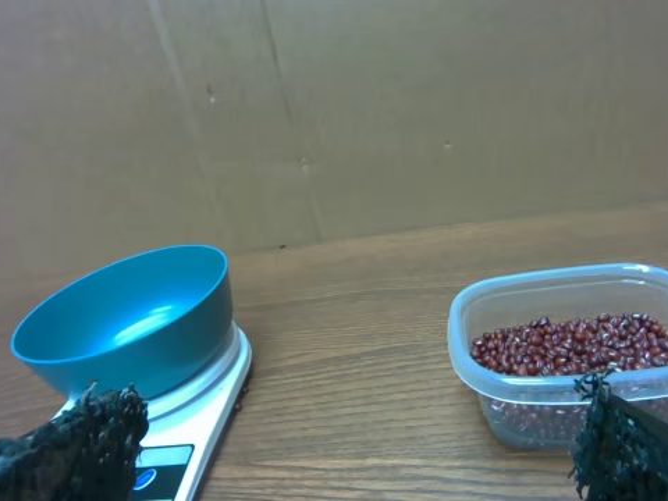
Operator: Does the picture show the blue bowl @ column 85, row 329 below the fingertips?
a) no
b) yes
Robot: a
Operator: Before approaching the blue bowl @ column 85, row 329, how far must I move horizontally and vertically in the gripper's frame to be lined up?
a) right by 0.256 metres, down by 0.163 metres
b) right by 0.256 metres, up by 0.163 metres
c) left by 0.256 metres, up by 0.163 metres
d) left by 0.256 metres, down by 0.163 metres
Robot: d
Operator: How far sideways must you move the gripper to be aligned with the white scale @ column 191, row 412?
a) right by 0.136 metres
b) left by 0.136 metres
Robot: b
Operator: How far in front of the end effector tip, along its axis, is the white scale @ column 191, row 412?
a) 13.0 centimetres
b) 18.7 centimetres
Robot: b
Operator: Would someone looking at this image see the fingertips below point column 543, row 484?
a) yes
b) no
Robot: b
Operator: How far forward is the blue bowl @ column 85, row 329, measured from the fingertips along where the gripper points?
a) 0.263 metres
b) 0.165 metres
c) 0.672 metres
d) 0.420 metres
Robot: a
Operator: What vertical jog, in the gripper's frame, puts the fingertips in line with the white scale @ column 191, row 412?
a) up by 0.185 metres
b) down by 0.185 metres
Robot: b
